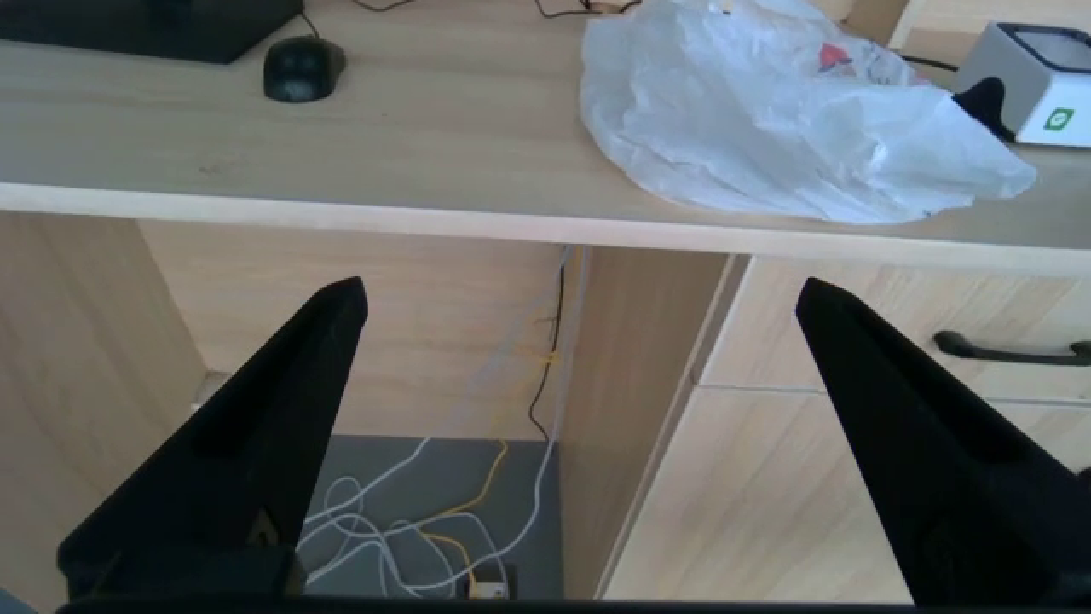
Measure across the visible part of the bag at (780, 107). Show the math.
Real span ≈ 26.1 cm
Edges: (582, 88), (984, 127)
Span in pixels = √((984 - 582)² + (127 - 88)²) = 404 px
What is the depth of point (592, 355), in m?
0.858
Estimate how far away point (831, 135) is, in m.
0.268
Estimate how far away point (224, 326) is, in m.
1.014
